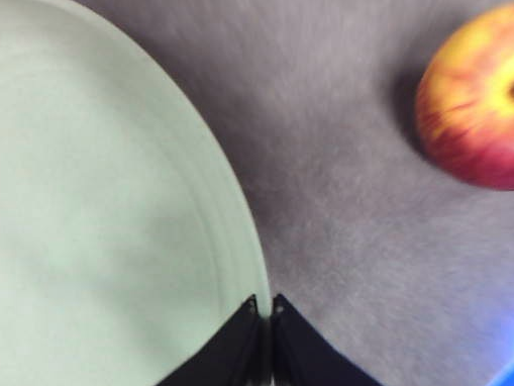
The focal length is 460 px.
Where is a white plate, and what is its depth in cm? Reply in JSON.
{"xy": [100, 248], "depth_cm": 16.3}
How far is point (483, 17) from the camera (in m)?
0.177
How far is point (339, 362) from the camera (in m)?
0.092
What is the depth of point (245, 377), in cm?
9.6
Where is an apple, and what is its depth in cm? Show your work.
Location: (499, 95)
Edge pixels: (498, 7), (498, 188)
Size in the image = 188 - 7 = 181 px
True size ≈ 6.9 cm
Distance = focal length · true size / size in the image = 460 · 6.9 / 181 = 17.5 cm
